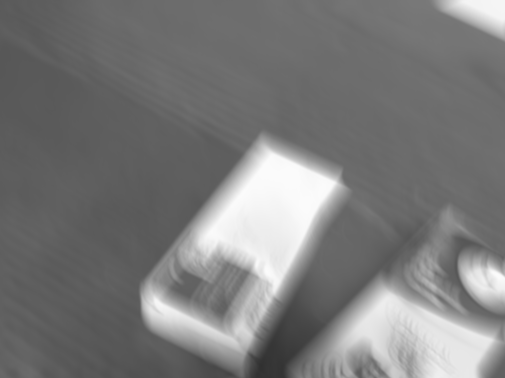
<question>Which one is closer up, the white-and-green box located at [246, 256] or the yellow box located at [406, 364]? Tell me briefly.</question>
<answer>The yellow box, by the look of it.</answer>
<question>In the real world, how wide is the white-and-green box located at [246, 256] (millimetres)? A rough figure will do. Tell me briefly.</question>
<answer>Probably around 51 mm.</answer>
